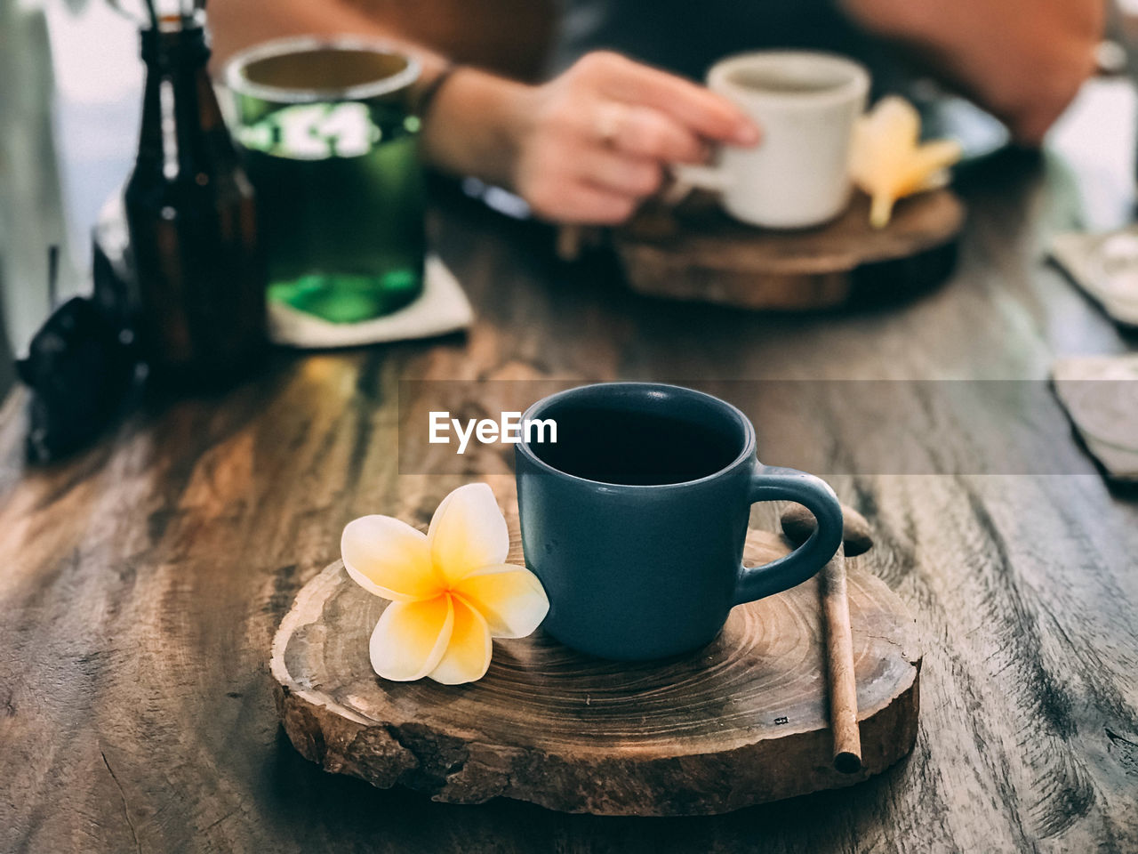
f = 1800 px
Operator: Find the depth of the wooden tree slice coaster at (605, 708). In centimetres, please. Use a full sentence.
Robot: From the lens, the wooden tree slice coaster at (605, 708) is about 61.0 cm away.
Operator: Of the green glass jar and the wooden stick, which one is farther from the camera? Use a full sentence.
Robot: Of the wooden stick and the green glass jar, the more distant from the viewpoint is the green glass jar.
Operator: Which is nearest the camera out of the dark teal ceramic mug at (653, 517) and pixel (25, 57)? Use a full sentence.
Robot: Out of the dark teal ceramic mug at (653, 517) and pixel (25, 57), closest to the camera is the dark teal ceramic mug at (653, 517).
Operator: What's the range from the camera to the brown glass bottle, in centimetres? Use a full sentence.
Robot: Measured from the camera, the brown glass bottle is 81.4 cm away.
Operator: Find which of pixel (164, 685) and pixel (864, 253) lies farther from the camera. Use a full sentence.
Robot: Of pixel (164, 685) and pixel (864, 253), the camera is farther from pixel (864, 253).
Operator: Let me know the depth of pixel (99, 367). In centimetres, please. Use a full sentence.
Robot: Measured from the camera, pixel (99, 367) is 82.8 cm away.
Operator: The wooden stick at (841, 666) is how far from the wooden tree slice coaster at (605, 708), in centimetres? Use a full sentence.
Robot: The wooden tree slice coaster at (605, 708) and the wooden stick at (841, 666) are 8.2 cm apart.
